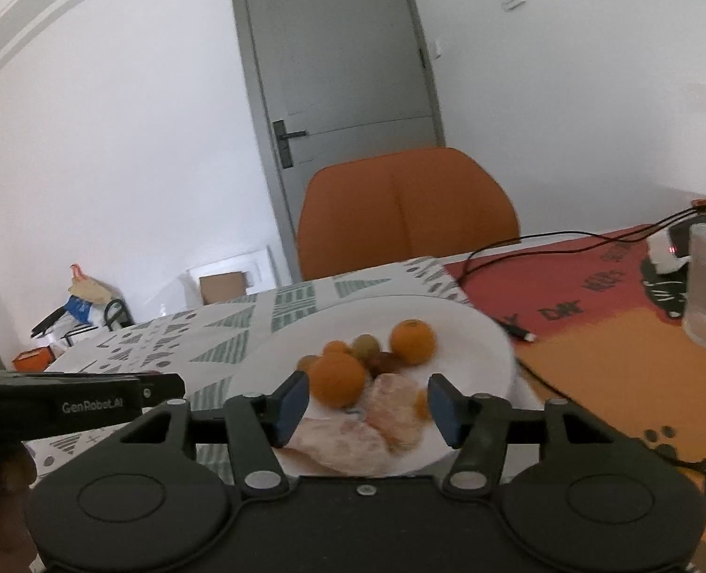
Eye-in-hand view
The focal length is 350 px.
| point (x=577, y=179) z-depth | 755 mm |
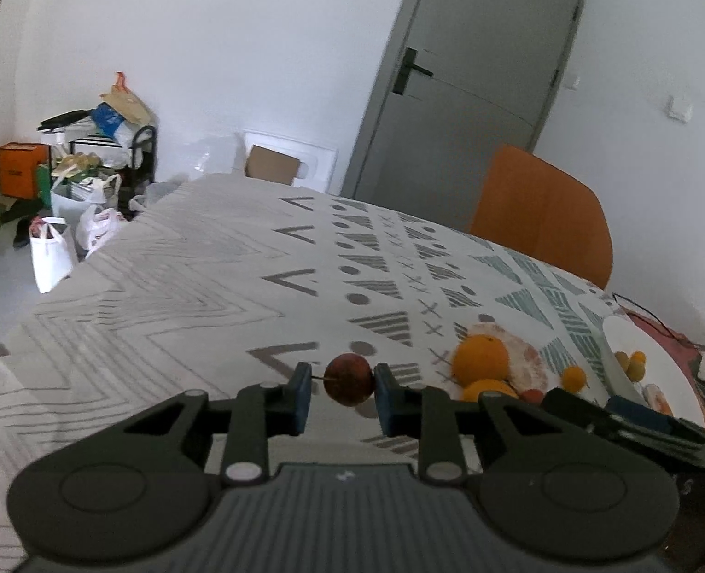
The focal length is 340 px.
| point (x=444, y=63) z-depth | 1318 mm |
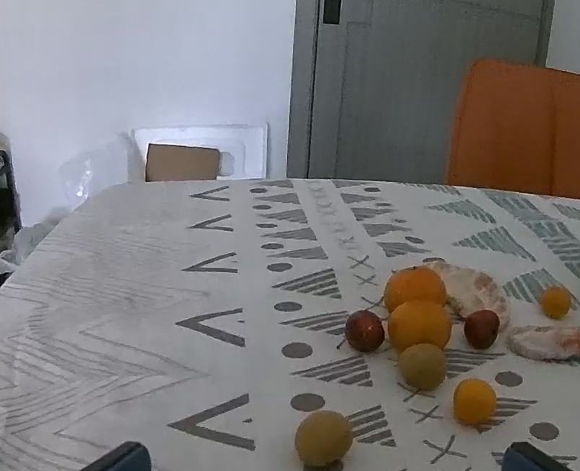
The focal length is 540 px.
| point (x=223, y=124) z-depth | 1802 mm |
